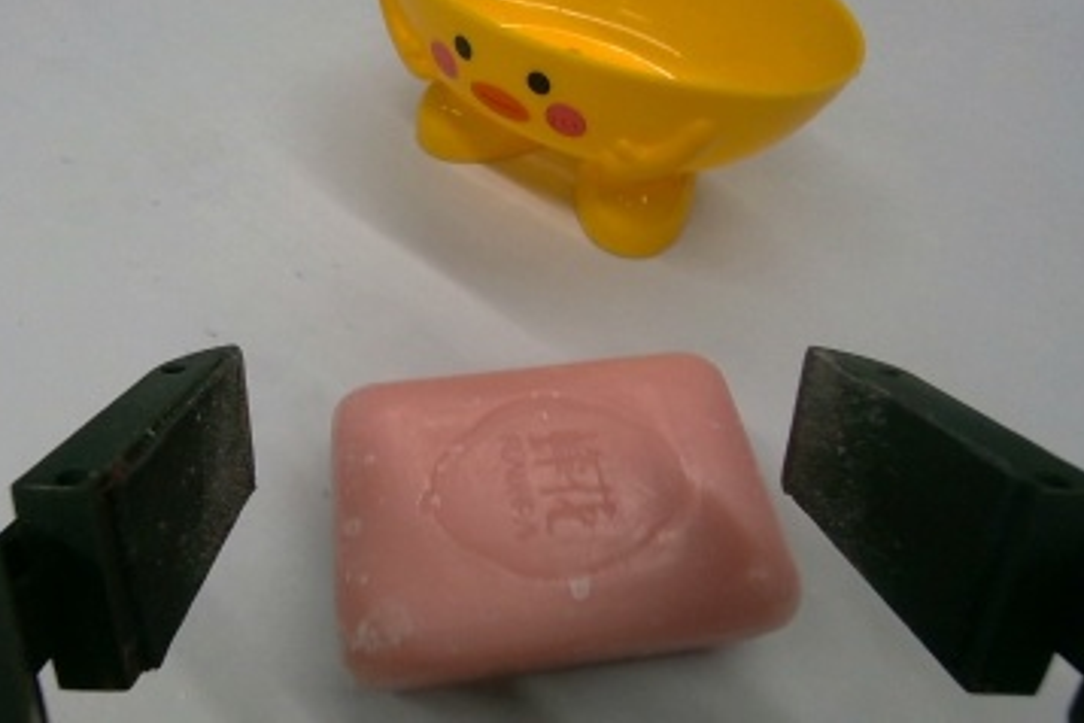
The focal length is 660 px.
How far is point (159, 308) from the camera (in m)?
0.169
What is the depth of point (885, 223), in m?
0.187
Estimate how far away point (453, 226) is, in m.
0.185
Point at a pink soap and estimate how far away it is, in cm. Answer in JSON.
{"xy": [560, 533], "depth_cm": 10.8}
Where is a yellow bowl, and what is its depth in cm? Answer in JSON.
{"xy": [654, 83], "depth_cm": 13.1}
